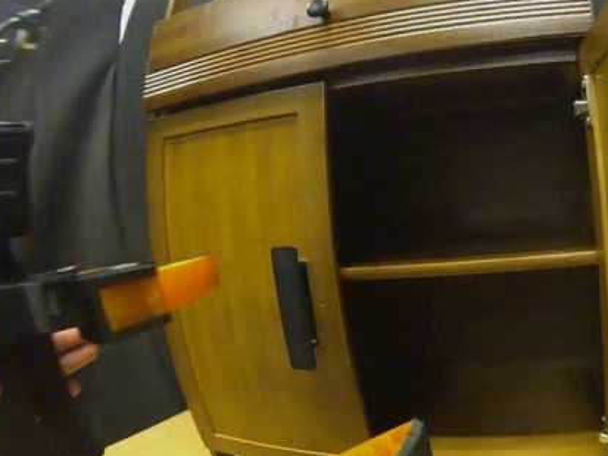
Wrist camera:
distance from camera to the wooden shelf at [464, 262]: 442 millimetres
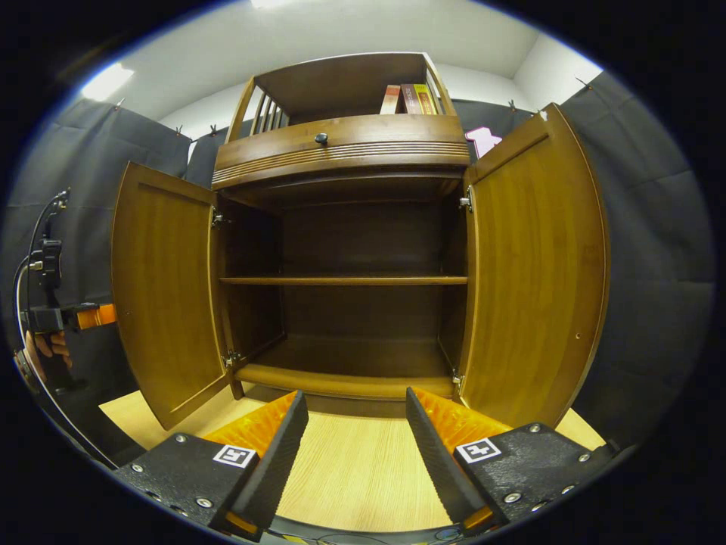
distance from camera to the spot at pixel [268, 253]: 787 millimetres
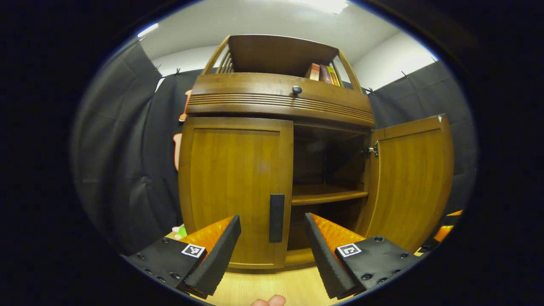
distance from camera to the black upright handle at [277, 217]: 274 millimetres
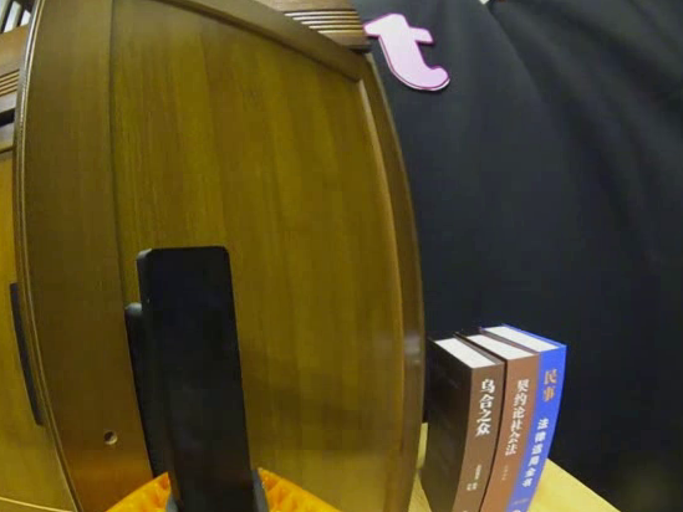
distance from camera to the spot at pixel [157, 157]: 157 millimetres
